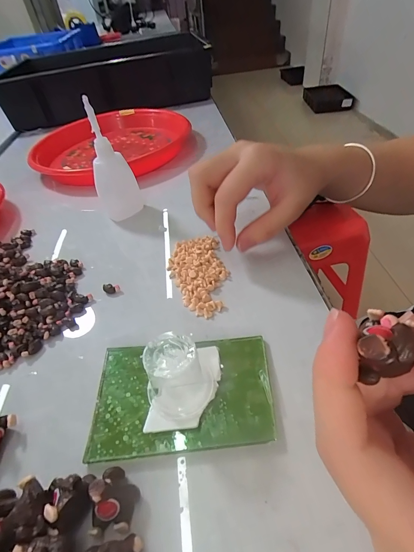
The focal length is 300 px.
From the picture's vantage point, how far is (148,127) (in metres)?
0.526

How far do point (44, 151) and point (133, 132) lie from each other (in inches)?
5.87

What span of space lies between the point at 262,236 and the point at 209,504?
174 millimetres

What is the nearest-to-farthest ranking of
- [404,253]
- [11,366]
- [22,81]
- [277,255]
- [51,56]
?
[11,366] < [277,255] < [22,81] < [51,56] < [404,253]

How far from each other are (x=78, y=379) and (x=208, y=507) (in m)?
0.111

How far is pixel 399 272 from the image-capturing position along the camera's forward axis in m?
1.340

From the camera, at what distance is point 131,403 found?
0.175m

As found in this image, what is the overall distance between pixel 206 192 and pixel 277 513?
0.201 meters

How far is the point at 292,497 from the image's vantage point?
139 mm

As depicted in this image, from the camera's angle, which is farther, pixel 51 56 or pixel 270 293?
pixel 51 56

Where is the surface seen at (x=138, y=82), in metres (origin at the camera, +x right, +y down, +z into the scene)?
(-0.142, -0.404, 0.623)

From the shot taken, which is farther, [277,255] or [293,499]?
[277,255]

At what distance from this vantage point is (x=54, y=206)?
0.375 metres

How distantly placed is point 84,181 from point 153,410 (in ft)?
1.050

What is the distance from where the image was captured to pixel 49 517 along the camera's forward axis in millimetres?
127

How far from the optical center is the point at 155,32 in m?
1.862

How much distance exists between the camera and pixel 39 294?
23.9cm

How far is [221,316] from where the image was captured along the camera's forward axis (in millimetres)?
221

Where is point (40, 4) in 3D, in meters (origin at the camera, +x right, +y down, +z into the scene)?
(-0.777, -1.264, 1.392)

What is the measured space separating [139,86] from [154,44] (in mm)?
243

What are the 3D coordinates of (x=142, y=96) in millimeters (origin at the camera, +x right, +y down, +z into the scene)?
(-146, -408, 680)

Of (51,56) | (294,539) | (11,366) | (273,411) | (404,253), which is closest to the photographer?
(294,539)
